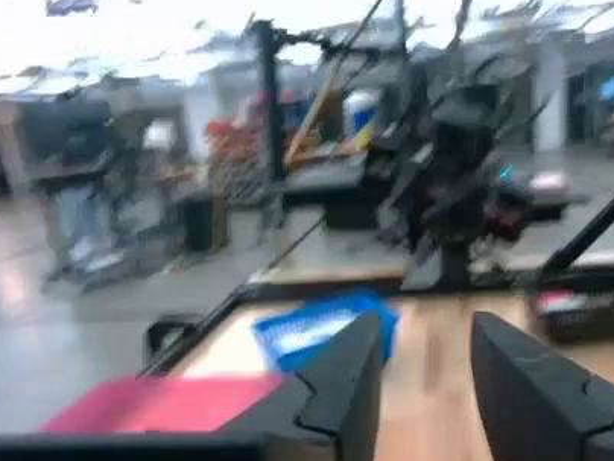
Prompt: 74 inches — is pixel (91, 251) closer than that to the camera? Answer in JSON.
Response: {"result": false}

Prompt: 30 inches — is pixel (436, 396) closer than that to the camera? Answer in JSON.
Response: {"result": true}

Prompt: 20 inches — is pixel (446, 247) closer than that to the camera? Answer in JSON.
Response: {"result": false}

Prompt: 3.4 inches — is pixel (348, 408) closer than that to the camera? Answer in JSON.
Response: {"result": true}

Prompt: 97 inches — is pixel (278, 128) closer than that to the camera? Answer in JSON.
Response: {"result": true}

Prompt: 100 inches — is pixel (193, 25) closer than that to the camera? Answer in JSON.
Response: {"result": false}

